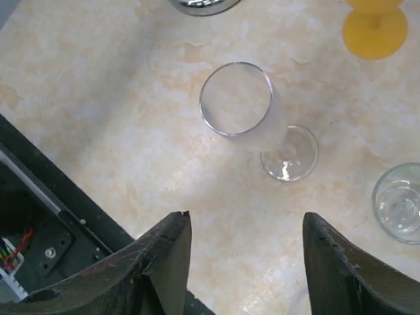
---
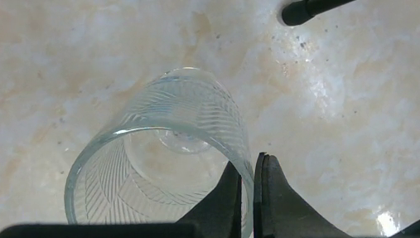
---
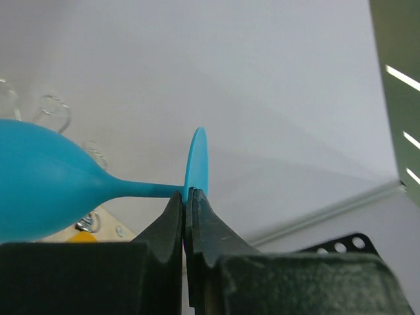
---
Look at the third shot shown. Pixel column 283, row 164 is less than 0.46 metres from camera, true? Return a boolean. False
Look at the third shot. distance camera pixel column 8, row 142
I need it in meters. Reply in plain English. Pixel column 8, row 142 appears at a camera distance of 0.123 metres.
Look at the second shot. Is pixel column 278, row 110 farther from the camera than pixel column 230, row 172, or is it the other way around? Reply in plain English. Depth comparison of pixel column 278, row 110 and pixel column 230, row 172: the farther is pixel column 278, row 110.
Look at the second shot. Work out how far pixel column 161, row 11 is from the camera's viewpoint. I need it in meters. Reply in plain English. Pixel column 161, row 11 is at a depth of 0.294 metres.
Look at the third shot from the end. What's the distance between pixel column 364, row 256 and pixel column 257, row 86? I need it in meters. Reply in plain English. The estimated distance from pixel column 257, row 86 to pixel column 364, row 256 is 0.184 metres.
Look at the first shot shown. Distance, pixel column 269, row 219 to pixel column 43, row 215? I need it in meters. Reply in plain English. Going straight from pixel column 269, row 219 to pixel column 43, row 215 covers 0.319 metres.
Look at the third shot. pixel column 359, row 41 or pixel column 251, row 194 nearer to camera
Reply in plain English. Between pixel column 251, row 194 and pixel column 359, row 41, the nearer to the camera turns out to be pixel column 359, row 41.
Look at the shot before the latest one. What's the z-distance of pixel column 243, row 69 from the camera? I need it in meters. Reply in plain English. The camera sees pixel column 243, row 69 at a depth of 0.307 metres.
